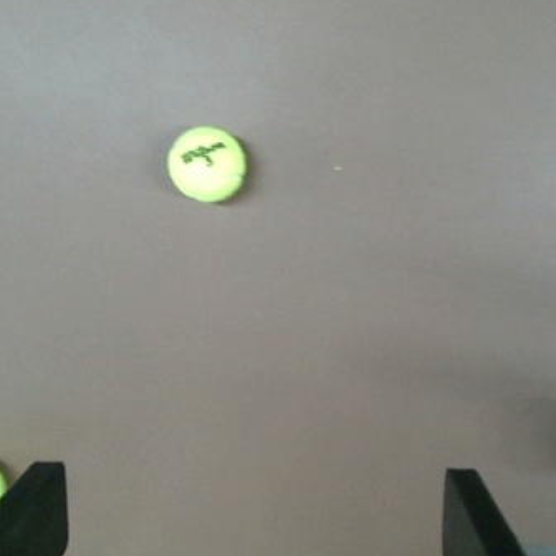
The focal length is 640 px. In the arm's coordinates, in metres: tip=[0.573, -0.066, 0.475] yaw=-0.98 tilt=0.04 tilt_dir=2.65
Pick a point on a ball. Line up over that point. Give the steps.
Ball: at (209, 159)
Going straight down, the gripper lands at: (304, 272)
Error right in the picture ~ -0.082 m
Error up in the picture ~ 0.109 m
Picture right, in the arm's axes = (cos(yaw), sin(yaw)) = (cos(-0.98), sin(-0.98)) = (0.557, -0.830)
Picture up, in the arm's axes = (-sin(yaw), cos(yaw)) = (0.830, 0.557)
Move = error right * picture right + error up * picture up = -0.082 * (0.557, -0.830) + 0.109 * (0.830, 0.557) = (0.045, 0.129) m
New position = tip + move = (0.573, -0.066) + (0.045, 0.129) = (0.618, 0.063) m
Length of the move = sqrt(0.045**2 + 0.129**2) = 0.137 m
Lined up before the move (within 0.02 m)? 0.137 >= 0.02, so no
